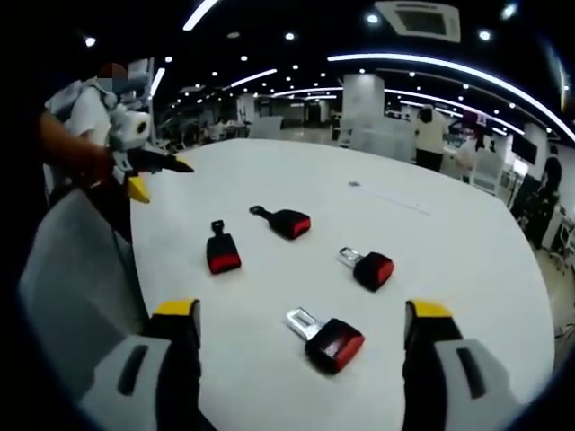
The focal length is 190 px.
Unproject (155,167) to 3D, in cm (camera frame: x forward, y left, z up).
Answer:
(28.1, 26.7, 10.0)

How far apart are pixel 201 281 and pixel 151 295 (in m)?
0.092

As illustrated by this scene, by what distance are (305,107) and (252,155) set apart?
571.2 cm

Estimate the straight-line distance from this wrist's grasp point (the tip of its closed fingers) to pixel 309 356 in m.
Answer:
0.083

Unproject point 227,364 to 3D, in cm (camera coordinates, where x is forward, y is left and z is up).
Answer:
(14.6, 7.1, -15.2)

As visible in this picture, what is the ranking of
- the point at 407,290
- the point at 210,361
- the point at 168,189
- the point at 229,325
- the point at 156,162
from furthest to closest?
the point at 168,189 → the point at 156,162 → the point at 407,290 → the point at 229,325 → the point at 210,361

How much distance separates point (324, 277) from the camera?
25.8 cm

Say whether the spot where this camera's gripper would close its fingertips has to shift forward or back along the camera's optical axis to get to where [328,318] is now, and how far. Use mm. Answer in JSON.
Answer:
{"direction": "forward", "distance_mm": 74}

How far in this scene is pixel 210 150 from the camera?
1.303 metres

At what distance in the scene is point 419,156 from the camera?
2163 millimetres

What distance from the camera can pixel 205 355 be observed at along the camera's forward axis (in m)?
0.151

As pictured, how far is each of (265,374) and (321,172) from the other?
2.094 feet

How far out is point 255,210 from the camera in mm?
419

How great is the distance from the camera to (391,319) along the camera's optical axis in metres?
0.188

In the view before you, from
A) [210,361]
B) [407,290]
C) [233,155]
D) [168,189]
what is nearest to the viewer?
[210,361]

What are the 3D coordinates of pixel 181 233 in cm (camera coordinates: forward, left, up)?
(35.0, 24.0, -3.0)

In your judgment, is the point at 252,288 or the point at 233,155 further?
the point at 233,155

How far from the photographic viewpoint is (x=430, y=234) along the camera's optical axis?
1.088 ft

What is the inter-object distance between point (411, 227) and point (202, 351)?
0.433m

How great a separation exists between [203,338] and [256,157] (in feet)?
2.949

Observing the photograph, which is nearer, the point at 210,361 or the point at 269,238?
the point at 210,361

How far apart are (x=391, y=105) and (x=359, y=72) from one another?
154.8 cm

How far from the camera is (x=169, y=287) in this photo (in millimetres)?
228

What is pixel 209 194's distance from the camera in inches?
20.60

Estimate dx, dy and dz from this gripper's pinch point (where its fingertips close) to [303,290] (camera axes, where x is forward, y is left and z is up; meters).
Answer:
(0.113, -0.007, -0.032)

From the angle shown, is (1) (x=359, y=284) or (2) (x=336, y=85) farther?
(2) (x=336, y=85)

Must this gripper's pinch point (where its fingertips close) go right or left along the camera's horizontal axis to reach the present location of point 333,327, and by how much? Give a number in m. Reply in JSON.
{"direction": "right", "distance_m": 0.035}
